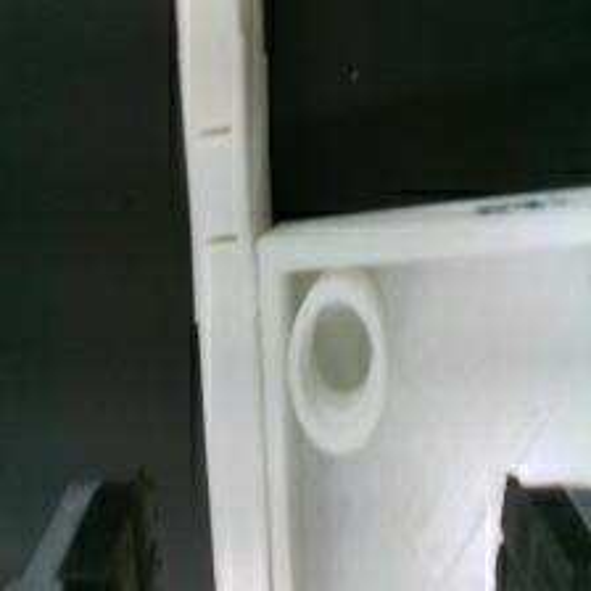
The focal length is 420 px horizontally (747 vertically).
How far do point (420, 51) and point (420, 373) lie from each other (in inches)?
2.61

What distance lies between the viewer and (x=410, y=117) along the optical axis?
0.493 feet

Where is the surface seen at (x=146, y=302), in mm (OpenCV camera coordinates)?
(-65, 3, 178)

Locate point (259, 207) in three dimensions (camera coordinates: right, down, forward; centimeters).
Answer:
(-1.4, -1.7, 14.8)

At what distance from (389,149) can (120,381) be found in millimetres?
127

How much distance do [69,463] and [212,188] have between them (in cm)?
11.5

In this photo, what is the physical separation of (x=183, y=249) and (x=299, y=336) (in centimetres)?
5.9

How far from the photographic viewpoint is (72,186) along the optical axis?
0.178m

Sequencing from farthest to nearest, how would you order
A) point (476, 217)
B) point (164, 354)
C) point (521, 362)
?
point (164, 354), point (521, 362), point (476, 217)

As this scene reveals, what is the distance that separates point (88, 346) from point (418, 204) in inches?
5.69

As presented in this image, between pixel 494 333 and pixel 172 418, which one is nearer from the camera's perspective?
pixel 494 333

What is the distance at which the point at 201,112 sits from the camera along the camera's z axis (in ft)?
0.449

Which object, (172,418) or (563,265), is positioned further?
(172,418)

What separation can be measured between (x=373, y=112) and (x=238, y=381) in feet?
0.240

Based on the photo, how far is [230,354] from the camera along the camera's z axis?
0.475ft

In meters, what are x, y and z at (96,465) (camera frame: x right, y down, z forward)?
(-0.093, 0.045, 0.192)

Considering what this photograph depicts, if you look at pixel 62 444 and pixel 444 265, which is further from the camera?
pixel 62 444

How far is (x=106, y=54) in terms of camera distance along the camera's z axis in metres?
0.169

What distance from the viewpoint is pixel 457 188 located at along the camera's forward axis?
0.493ft

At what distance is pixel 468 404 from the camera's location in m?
0.157

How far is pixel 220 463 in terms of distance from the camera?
15.0cm

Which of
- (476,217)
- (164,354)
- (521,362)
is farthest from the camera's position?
(164,354)

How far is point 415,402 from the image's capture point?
16.0 centimetres
